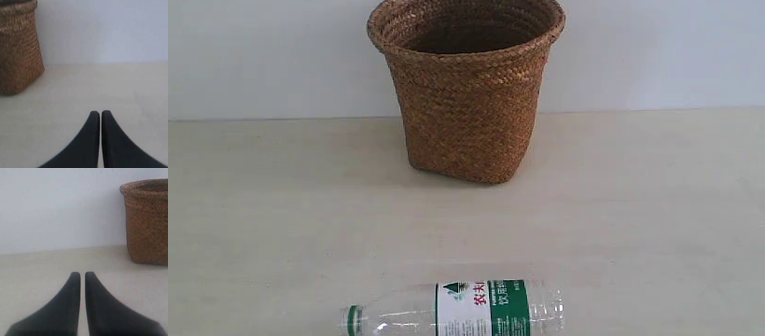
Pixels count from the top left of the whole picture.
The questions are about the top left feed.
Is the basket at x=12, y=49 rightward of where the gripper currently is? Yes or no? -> no
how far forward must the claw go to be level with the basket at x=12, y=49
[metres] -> 0.357 m
